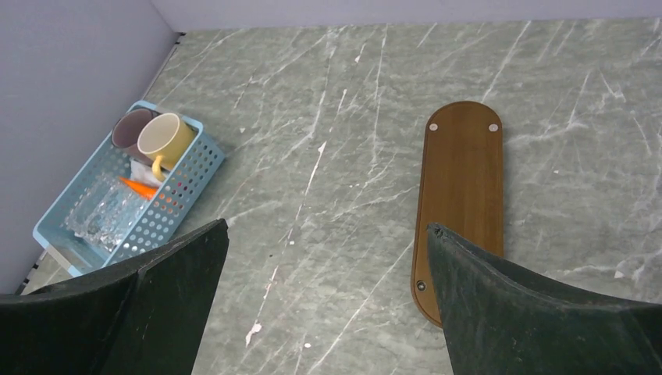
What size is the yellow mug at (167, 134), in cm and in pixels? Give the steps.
True size ~ 8.0 cm
Edges: (150, 159), (180, 118)
Size in pixels = sqrt((180 - 150)**2 + (159 - 118)**2) = 51 px
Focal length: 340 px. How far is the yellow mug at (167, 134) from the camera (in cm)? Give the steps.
Distance from the camera = focal length * true size / size in pixels = 340 * 8.0 / 51 = 53.3 cm
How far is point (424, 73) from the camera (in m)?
0.57
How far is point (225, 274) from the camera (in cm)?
51.7
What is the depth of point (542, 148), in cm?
44.8
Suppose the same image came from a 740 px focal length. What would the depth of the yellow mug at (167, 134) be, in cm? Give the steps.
Distance from the camera = focal length * true size / size in pixels = 740 * 8.0 / 51 = 116.1 cm
